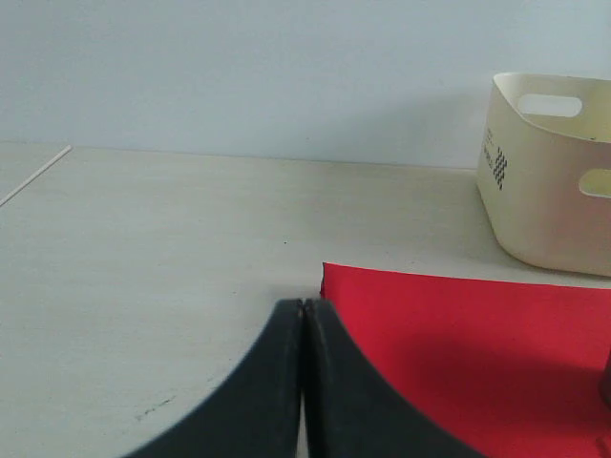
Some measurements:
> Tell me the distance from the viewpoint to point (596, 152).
393 mm
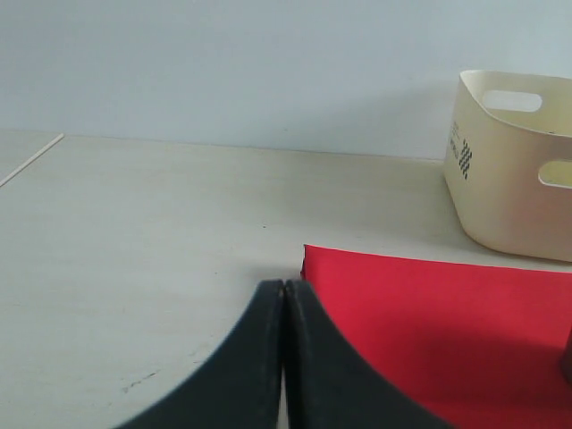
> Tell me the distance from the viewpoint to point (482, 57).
607 mm
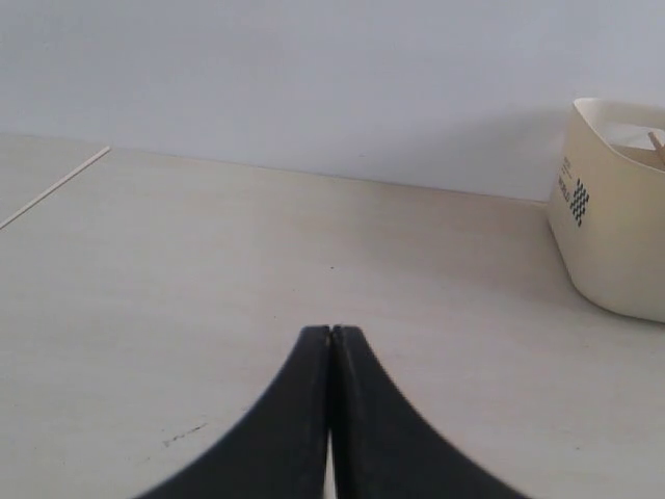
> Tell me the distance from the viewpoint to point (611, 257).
443 mm
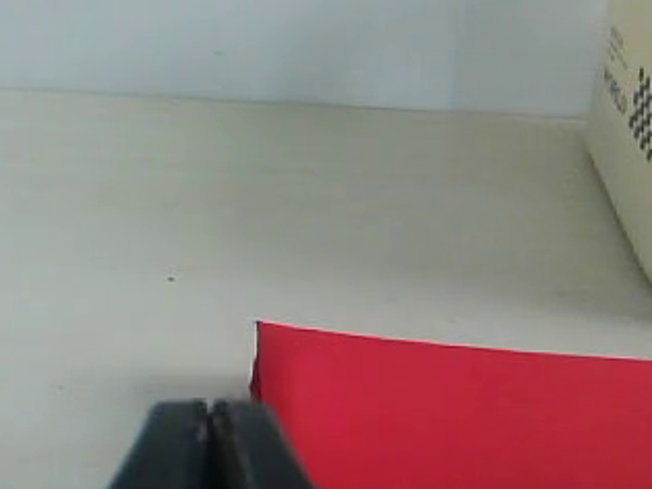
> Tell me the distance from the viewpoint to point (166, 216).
537 mm
